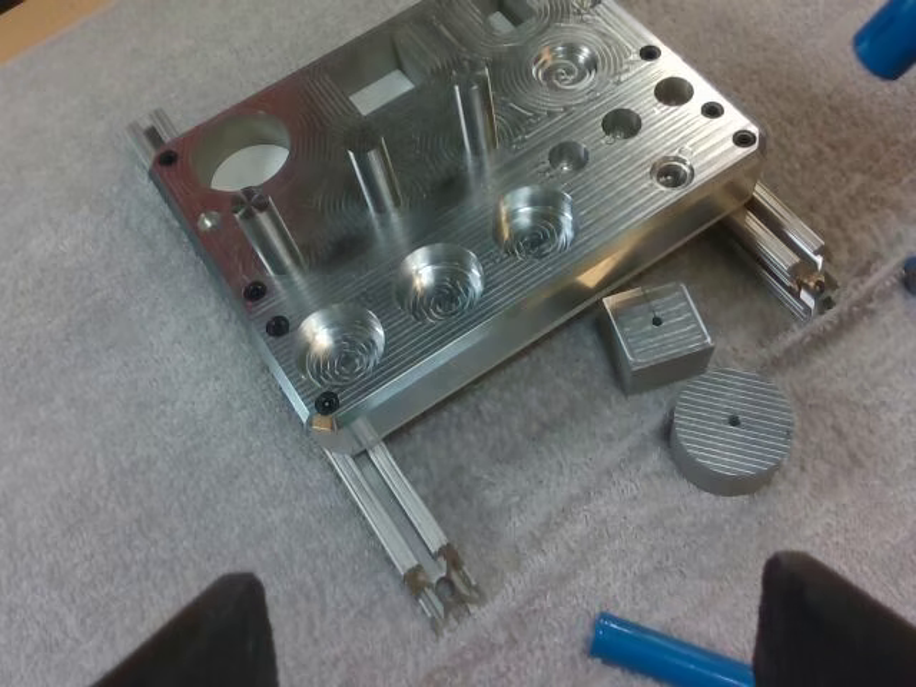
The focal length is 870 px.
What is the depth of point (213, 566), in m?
0.399
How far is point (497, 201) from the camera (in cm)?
40.1
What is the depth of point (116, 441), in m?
0.433
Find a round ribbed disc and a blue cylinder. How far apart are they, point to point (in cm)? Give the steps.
Round ribbed disc: pixel (733, 428), depth ≈ 37.1 cm
Blue cylinder: pixel (640, 650), depth ≈ 34.9 cm
Offset across the image ≈ 9.7 cm
Depth offset = 37.1 - 34.9 = 2.2 cm
Total distance = sqrt(offset across the image^2 + depth offset^2) = sqrt(9.7^2 + 2.2^2) = 9.9 cm
